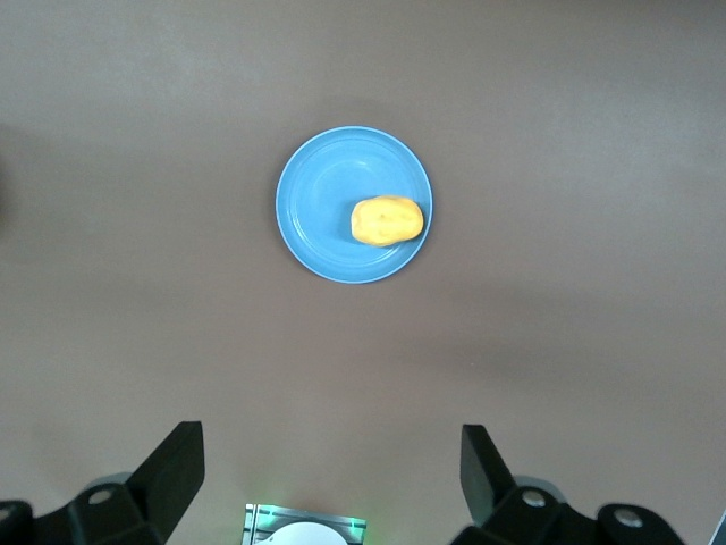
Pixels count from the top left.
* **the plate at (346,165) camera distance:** 567 millimeters
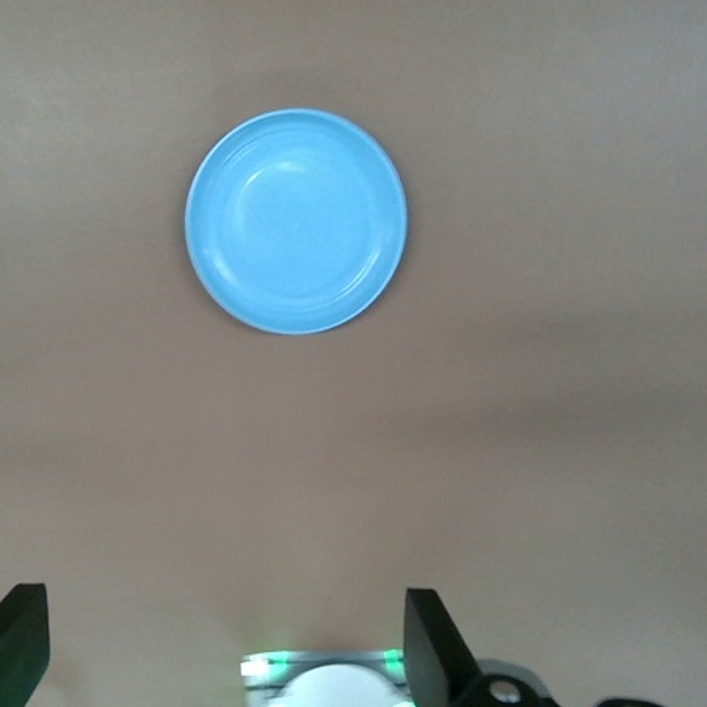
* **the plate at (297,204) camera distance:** 564 millimeters
